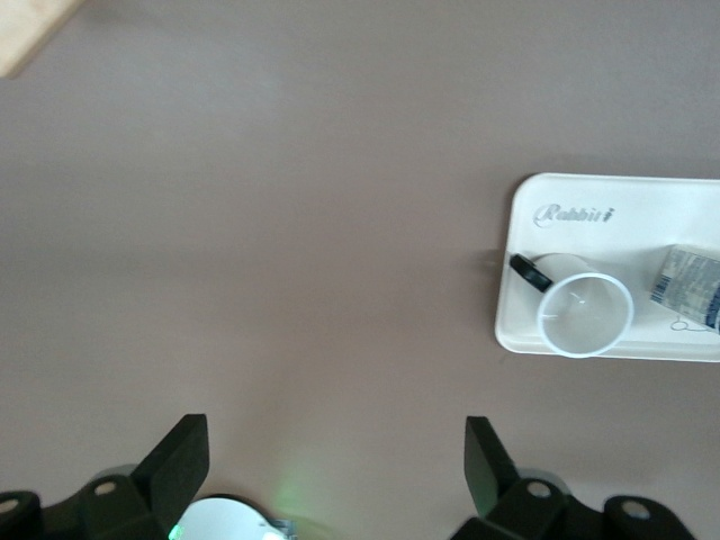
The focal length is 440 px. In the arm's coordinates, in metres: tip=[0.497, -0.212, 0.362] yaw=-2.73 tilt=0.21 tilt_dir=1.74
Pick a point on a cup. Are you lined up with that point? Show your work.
Cup: pixel (583, 315)
Going straight down, the gripper lands at: (370, 235)
Offset right in the image ≈ 0.254 m
Offset up in the image ≈ -0.097 m
Image right, in the arm's axes = (cos(yaw), sin(yaw)) = (cos(-2.73), sin(-2.73)) = (-0.916, -0.400)
Image up, in the arm's axes = (-sin(yaw), cos(yaw)) = (0.400, -0.916)
Move = offset right × image right + offset up × image up = 0.254 × (-0.916, -0.400) + (-0.097) × (0.400, -0.916) = (-0.271, -0.013) m
New position = tip + move = (0.497, -0.212) + (-0.271, -0.013) = (0.226, -0.225) m
Length of the move = √((-0.271)² + (-0.013)²) = 0.271 m
Lined up (within 0.02 m)? 0.271 ≥ 0.02, so no
